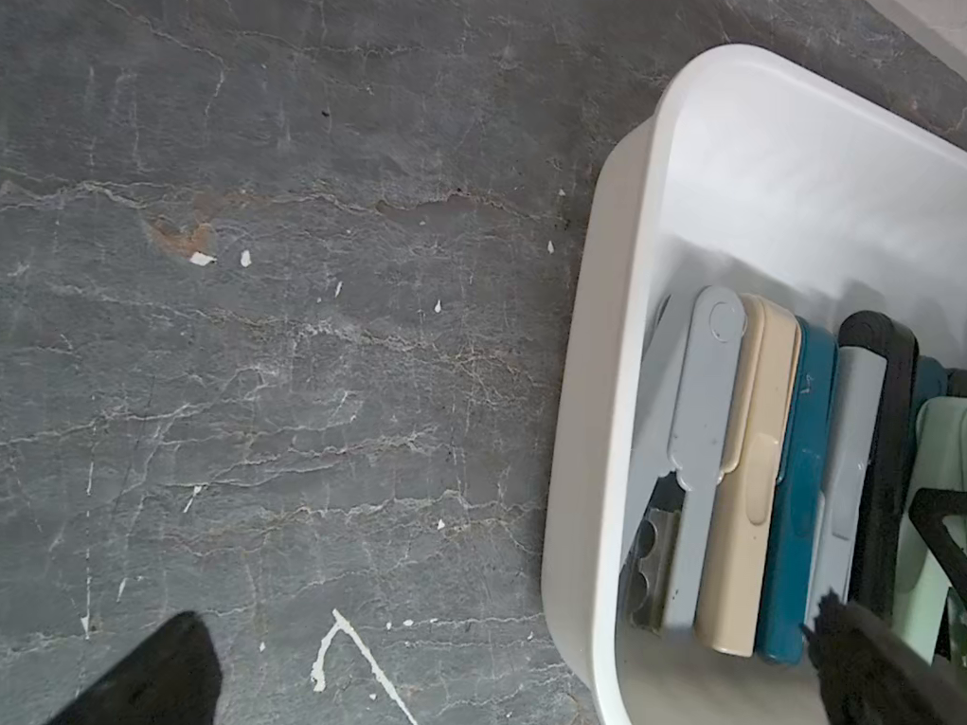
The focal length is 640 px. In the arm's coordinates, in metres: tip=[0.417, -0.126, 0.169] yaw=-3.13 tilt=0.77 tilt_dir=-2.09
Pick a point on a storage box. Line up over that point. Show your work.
Storage box: at (771, 190)
Spot straight below the gripper: (335, 516)
Offset right in the image ~ 0.207 m
Offset up in the image ~ 0.140 m
Image right, in the arm's axes = (cos(yaw), sin(yaw)) = (cos(-3.13), sin(-3.13)) = (-1.000, -0.012)
Image up, in the arm's axes = (-sin(yaw), cos(yaw)) = (0.012, -1.000)
Move = offset right * image right + offset up * image up = 0.207 * (-1.000, -0.012) + 0.140 * (0.012, -1.000) = (-0.205, -0.142) m
New position = tip + move = (0.417, -0.126) + (-0.205, -0.142) = (0.212, -0.268) m
Distance to move = sqrt((-0.205)**2 + (-0.142)**2) = 0.249 m
Already lined up (within 0.02 m)? 0.249 >= 0.02, so no
